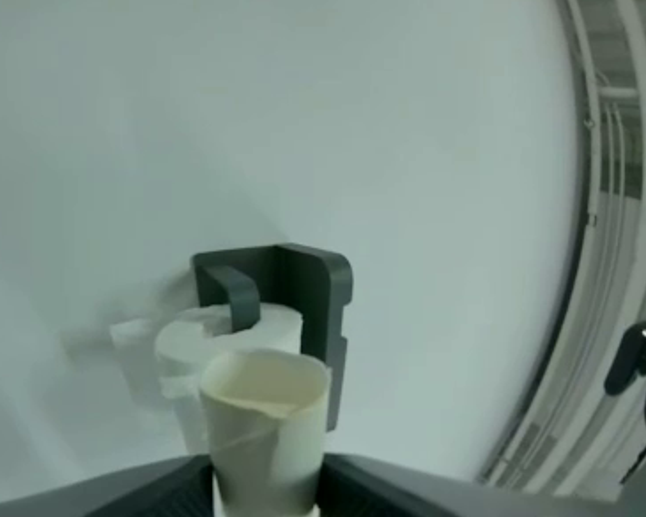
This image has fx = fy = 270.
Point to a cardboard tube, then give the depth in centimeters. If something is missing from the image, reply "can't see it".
x=262, y=454, 6.0 cm
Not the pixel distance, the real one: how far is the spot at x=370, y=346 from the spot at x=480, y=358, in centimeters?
My estimate is 33.6 cm.
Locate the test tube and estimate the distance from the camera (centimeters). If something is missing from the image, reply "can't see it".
can't see it
